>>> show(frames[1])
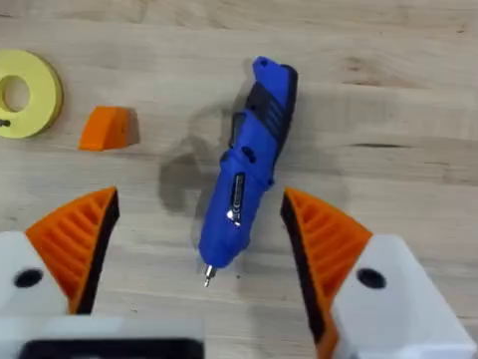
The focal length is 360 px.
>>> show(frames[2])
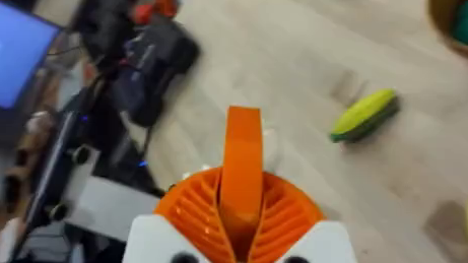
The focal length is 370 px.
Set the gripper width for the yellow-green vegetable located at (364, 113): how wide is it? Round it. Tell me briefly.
4 cm, roughly.
